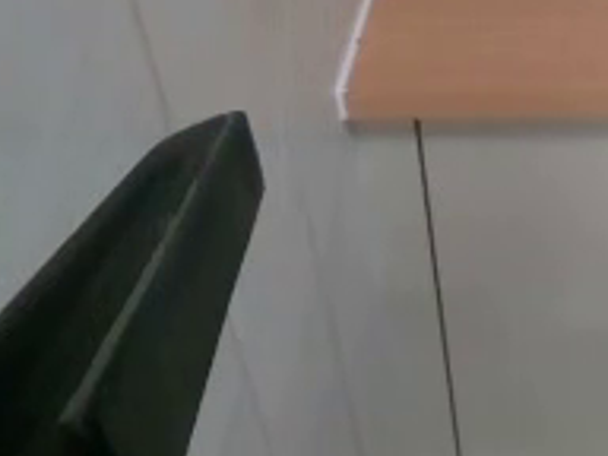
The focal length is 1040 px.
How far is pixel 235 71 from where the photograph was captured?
35.2cm

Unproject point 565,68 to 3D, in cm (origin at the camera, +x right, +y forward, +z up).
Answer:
(12.6, 48.7, 7.8)

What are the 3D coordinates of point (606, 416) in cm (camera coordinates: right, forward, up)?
(19.8, 66.0, -12.5)

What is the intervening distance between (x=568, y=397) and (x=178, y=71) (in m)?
0.431

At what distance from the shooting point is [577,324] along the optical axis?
60.2 centimetres

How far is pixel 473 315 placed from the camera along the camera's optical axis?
60.7 centimetres

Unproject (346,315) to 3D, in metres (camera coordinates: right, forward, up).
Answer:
(0.023, 0.522, -0.043)

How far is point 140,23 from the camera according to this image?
28.0 centimetres

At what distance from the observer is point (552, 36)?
20.22 inches

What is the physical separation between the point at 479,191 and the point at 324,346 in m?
0.128

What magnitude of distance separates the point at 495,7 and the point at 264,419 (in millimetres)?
268

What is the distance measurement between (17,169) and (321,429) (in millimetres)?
280

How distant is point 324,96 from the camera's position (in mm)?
471

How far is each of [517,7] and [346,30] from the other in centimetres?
9.9

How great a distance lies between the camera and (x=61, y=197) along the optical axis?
0.800 feet

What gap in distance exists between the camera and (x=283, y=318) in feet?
1.352

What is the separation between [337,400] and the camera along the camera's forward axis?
50.6cm
